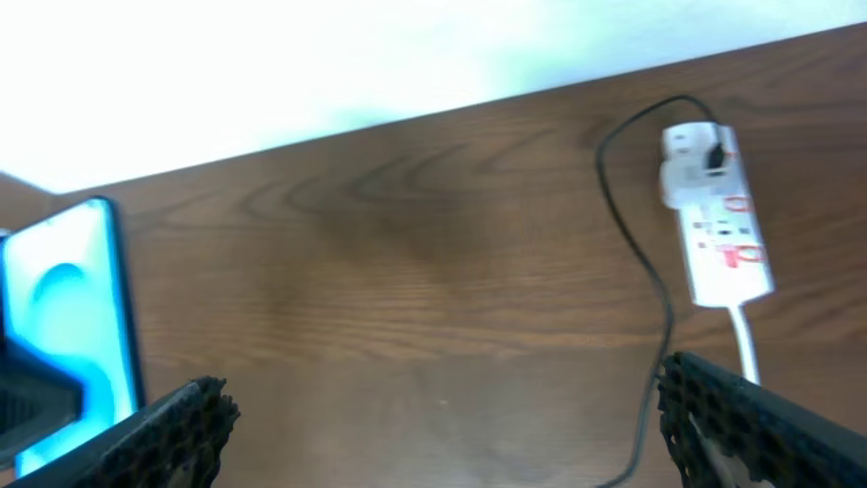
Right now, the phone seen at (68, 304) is 217 millimetres from the gripper tips.
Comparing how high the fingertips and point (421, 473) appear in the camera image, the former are higher.
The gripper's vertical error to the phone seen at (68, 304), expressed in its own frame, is 47 millimetres down.
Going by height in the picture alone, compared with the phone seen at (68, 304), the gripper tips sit lower.
